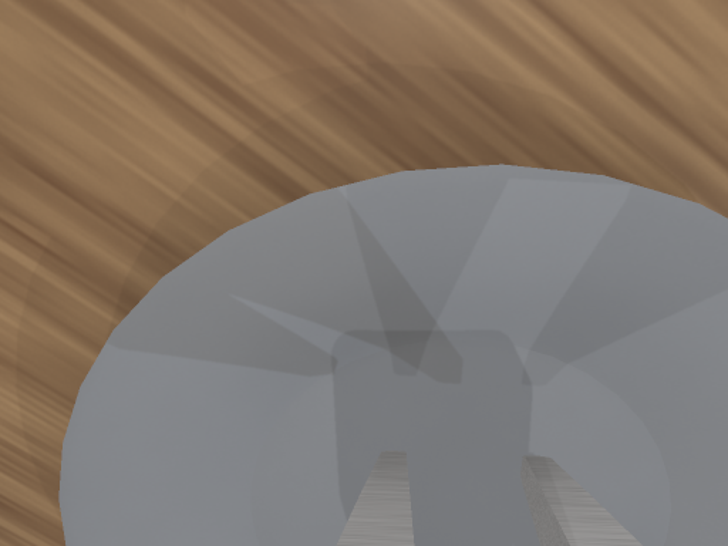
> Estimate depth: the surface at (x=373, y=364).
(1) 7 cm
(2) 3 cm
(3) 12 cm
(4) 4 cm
3
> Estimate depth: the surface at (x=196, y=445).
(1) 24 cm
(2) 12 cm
2
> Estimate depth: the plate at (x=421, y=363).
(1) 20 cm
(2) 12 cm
2
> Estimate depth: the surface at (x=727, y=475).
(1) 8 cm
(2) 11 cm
2
